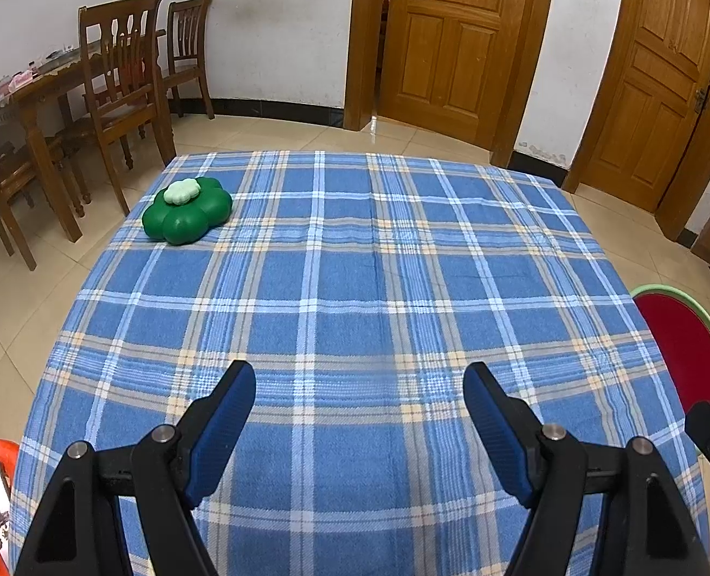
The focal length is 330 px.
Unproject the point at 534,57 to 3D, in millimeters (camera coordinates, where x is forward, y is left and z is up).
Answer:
(1161, -874, 1120)

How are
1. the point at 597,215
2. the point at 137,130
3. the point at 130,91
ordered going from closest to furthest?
the point at 130,91, the point at 597,215, the point at 137,130

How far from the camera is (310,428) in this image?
0.613 feet

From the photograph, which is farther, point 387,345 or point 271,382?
point 387,345

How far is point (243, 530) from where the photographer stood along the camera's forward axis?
0.459 feet

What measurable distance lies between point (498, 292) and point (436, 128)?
1.948 metres

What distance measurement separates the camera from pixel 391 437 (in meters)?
0.185

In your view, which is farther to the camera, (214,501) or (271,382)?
(271,382)

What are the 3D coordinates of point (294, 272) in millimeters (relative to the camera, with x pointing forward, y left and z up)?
(271, 50, 13)

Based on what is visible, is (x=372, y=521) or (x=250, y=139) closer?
(x=372, y=521)

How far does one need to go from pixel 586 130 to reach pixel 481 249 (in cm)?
168.7

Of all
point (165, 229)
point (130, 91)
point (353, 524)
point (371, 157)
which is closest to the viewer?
point (353, 524)

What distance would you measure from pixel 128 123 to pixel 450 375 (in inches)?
58.80

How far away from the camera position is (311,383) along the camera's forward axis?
0.208 m

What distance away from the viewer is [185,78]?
1.557 m

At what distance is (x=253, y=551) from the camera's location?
5.20 inches

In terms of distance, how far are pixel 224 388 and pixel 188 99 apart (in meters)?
2.602

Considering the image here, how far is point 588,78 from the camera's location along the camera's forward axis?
1.103 m

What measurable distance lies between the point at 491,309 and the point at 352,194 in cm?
19.3

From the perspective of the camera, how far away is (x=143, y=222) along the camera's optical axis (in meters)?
0.280

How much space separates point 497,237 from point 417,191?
10.8cm

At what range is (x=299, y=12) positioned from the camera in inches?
53.54

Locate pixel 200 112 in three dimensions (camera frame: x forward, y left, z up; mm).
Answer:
(2013, 1147, 1277)
